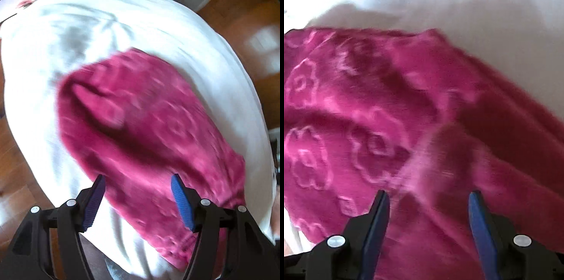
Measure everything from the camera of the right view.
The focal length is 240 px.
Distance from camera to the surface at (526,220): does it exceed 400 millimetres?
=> No.
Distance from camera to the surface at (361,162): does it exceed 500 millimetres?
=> No.
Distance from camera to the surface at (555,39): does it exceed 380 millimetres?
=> No.
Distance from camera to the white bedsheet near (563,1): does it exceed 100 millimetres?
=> Yes.
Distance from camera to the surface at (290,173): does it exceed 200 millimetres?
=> Yes.
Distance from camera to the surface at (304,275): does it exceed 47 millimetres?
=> Yes.
